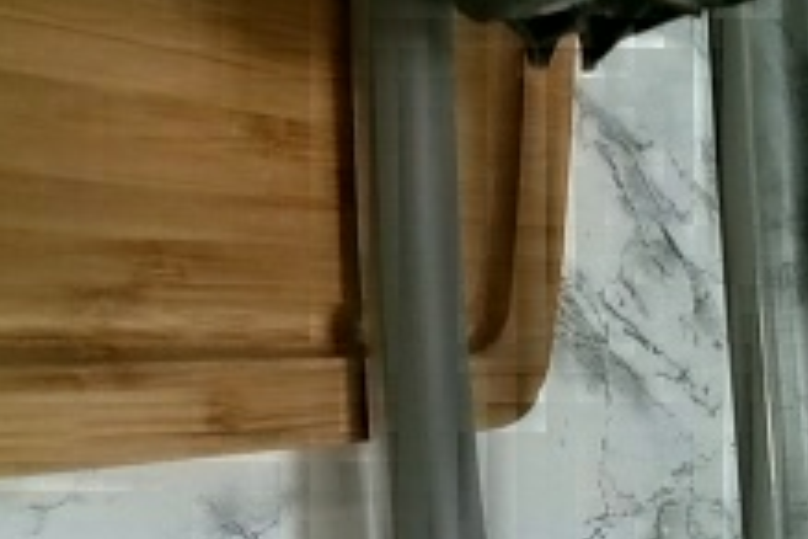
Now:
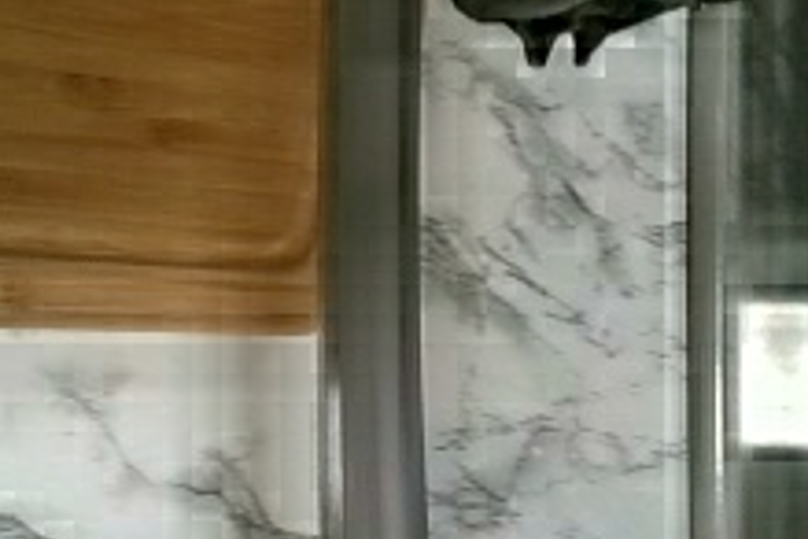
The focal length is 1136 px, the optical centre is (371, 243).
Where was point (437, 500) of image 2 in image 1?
out of view
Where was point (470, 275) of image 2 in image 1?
[594, 336]
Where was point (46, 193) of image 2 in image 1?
[243, 272]
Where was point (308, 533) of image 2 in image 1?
out of view
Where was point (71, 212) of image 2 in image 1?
[271, 294]
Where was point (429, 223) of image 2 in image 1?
[557, 280]
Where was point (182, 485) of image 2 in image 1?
out of view
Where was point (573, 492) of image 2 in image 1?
out of view
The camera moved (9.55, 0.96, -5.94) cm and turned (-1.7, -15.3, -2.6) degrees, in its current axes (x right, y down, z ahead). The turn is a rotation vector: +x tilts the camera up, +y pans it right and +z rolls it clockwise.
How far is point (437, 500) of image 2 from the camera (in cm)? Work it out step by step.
Same point in image 1: out of view, so can't triangulate
Estimated depth ~ 30.0 cm
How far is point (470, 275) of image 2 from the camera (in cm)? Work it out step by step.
Same point in image 1: (594, 336)
Lens distortion: small
Without the rotation = (594, 336) rotated by (1.7, 15.3, 2.6) degrees = (930, 327)
Parallax in x = 930 - 470 = 460 px
Pixels from centre = 930 - 371 = 559 px
Depth = (focal length * move right - pixels from centre * move ahead) / parallax = (1136 * 9.55 - 559 * (-5.94)) / 460 = (10848.8 - (-3320.46)) / 460 = 14169.26 / 460 = 30.8 cm
